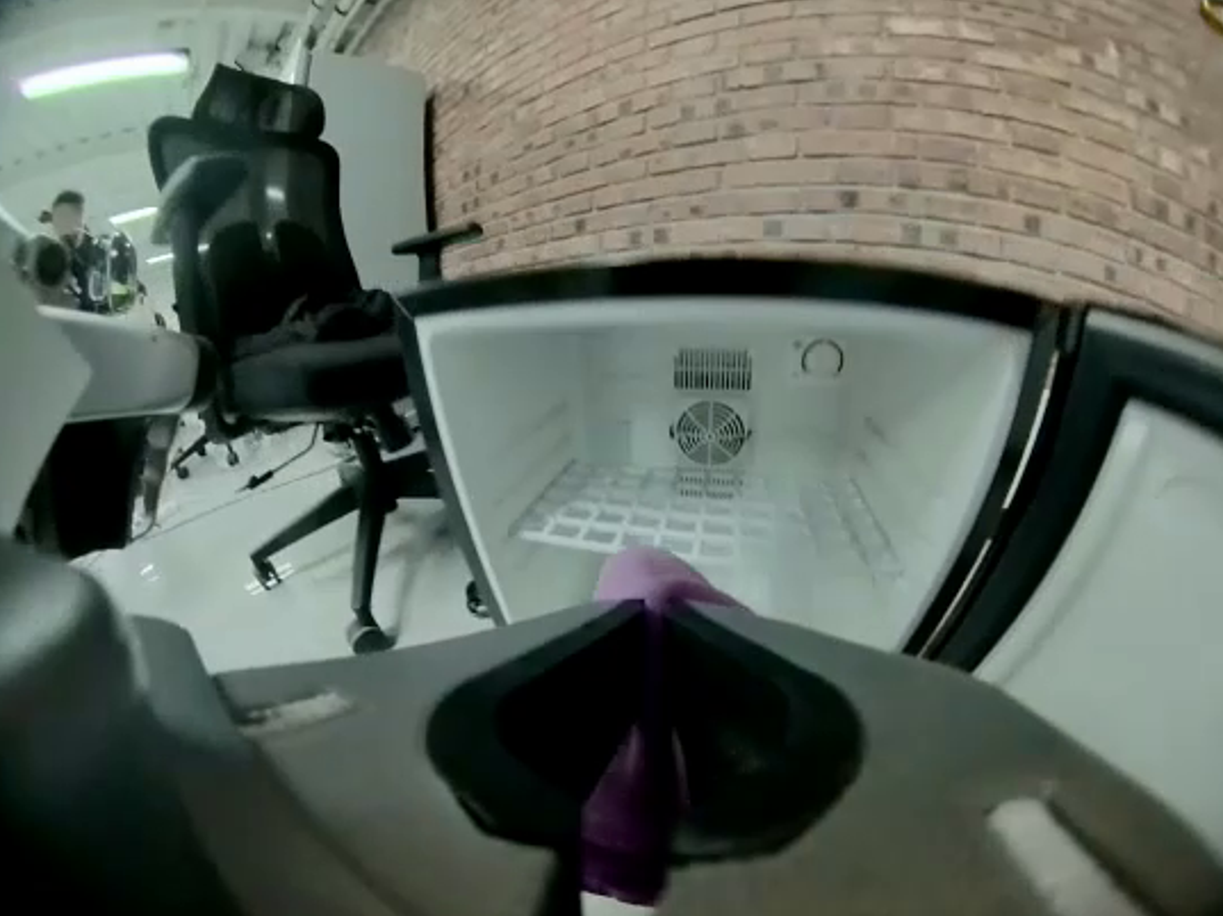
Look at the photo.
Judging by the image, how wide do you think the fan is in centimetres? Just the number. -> 8.3
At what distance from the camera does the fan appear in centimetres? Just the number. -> 40.6
